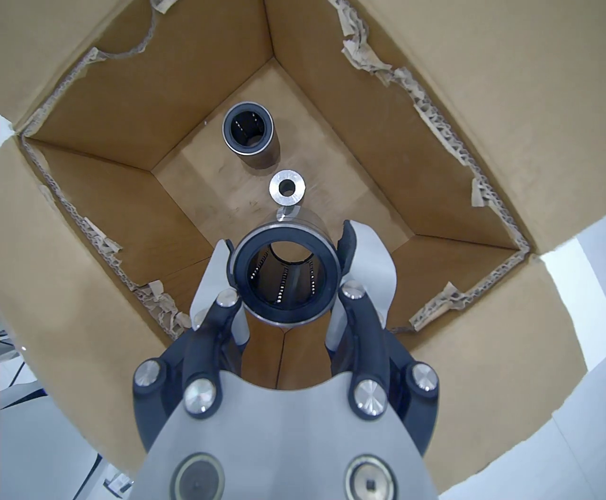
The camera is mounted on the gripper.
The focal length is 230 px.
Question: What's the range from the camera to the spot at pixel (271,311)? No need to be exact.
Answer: That's 10cm.

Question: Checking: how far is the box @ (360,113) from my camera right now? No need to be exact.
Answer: The depth is 20cm.

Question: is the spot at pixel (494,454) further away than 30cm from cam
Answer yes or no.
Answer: no

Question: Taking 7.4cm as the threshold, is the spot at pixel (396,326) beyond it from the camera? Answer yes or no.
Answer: yes

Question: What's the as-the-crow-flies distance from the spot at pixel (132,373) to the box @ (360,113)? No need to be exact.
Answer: It comes to 27cm.

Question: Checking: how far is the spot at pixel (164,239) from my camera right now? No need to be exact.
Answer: Its depth is about 22cm.

